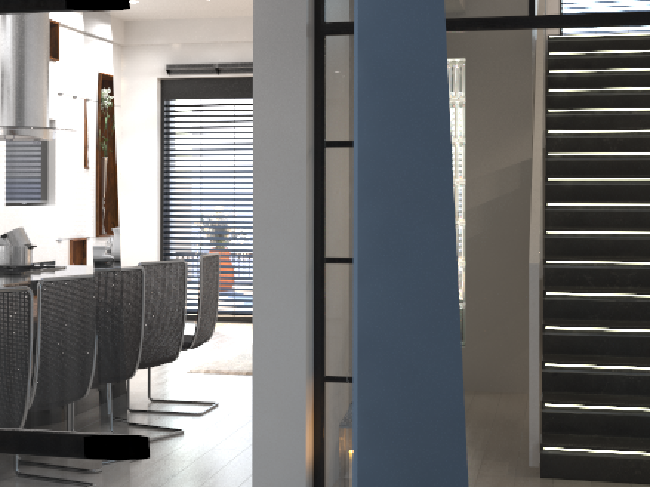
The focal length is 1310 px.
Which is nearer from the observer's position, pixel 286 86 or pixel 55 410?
pixel 55 410

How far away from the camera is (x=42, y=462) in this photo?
1499 millimetres

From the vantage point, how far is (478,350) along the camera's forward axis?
9604mm

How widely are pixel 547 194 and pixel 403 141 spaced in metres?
7.56

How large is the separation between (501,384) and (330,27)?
14.5 feet

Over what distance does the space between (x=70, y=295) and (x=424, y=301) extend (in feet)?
1.33

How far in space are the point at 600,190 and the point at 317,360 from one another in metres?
3.65

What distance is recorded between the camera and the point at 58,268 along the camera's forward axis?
4.88 ft

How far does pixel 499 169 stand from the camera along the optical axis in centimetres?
954

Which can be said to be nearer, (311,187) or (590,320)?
(311,187)

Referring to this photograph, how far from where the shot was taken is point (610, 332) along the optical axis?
7.48 meters

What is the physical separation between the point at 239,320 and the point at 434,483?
13.0 m

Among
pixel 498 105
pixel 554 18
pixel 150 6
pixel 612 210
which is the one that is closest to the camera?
pixel 554 18

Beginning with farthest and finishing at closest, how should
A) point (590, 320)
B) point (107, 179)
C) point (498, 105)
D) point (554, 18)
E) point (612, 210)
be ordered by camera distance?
point (498, 105), point (612, 210), point (590, 320), point (554, 18), point (107, 179)

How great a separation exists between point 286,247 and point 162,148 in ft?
29.9

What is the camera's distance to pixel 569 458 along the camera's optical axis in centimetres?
667

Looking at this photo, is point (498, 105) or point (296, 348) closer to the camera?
point (296, 348)

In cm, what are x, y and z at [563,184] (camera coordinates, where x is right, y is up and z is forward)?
(157, 40, 895)

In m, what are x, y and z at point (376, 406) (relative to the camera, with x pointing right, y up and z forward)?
(0.06, -0.19, 1.55)

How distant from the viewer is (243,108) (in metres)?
14.5

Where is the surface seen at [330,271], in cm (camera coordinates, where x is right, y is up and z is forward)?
(2, -12, 587)

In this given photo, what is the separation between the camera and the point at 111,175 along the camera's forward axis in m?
1.48

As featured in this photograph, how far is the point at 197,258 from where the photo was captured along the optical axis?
14.8 m
